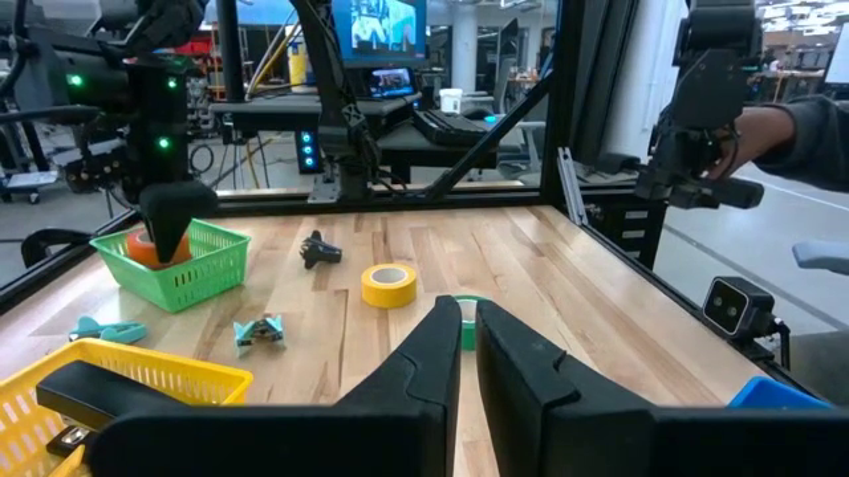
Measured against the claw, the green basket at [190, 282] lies left.
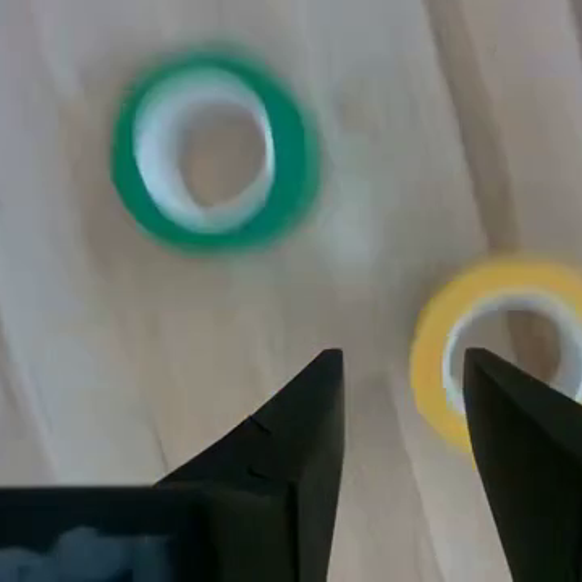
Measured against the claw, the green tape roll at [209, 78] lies left.
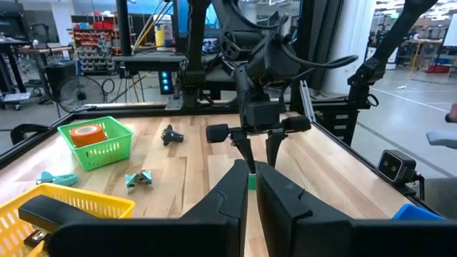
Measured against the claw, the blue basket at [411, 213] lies right.
